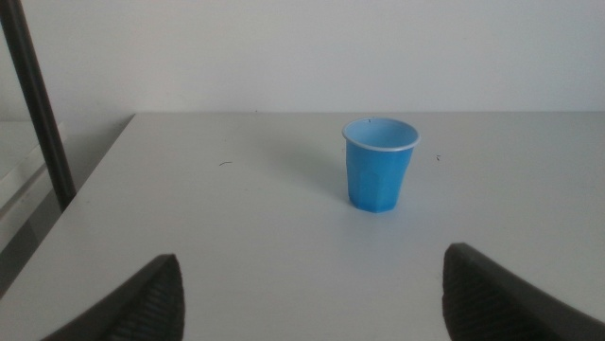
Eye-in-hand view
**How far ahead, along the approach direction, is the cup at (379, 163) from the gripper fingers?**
25.4 centimeters.

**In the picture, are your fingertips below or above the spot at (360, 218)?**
Below.

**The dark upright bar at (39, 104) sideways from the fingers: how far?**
Left 24.6 centimeters.

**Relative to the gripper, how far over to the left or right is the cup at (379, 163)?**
Right 6.4 centimeters.

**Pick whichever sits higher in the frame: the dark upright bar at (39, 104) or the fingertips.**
The dark upright bar at (39, 104).

